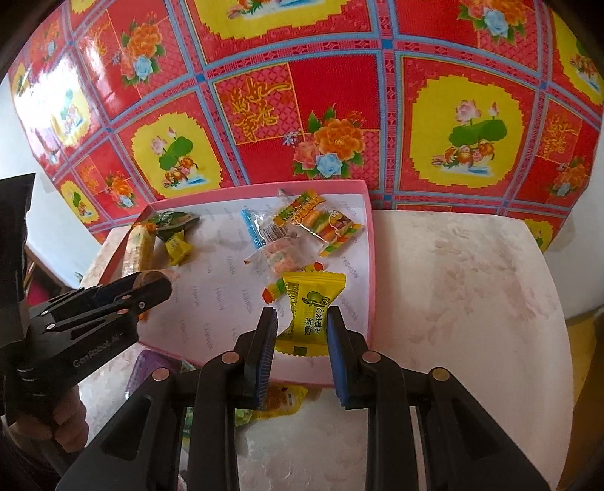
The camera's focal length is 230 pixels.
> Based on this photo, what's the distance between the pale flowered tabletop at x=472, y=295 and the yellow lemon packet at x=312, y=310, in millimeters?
Somewhere around 128 millimeters.
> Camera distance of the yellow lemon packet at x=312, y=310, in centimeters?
Roughly 11.6 centimeters.
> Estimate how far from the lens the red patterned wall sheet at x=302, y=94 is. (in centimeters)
Close to 14.9 centimeters.
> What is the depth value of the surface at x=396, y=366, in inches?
I'd estimate 2.7 inches.
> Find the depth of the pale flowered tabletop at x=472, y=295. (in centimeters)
That's 14.1 centimeters.
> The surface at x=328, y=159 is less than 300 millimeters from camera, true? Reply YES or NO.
YES.
